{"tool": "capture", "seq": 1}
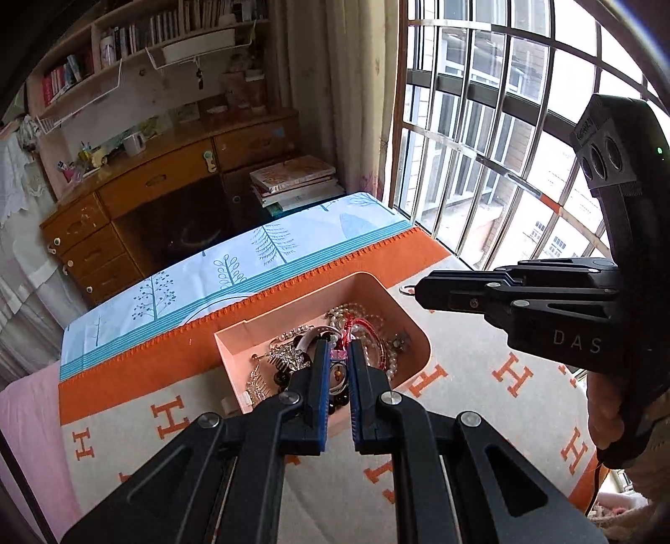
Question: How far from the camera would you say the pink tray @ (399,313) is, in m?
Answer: Close to 0.253m.

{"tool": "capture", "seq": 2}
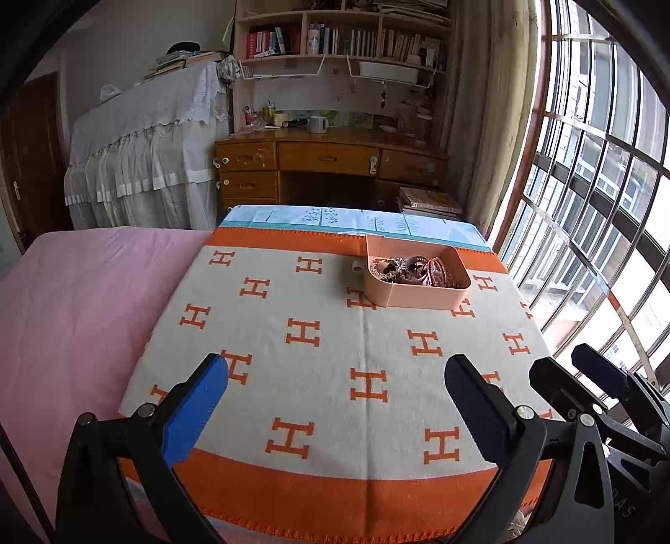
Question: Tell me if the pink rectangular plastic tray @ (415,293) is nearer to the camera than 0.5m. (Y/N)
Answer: Y

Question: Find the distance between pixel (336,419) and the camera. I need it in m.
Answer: 0.261m, roughly.

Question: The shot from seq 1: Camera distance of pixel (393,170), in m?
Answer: I'd say 0.892m.

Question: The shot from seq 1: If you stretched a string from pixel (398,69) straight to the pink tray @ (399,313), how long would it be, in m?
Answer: Roughly 0.811m in a straight line.

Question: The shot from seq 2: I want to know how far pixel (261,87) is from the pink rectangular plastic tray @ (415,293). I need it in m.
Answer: Approximately 1.683m.

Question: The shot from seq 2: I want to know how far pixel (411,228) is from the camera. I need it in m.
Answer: I'd estimate 0.586m.

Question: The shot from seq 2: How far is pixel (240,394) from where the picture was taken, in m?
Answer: Maybe 0.275m.

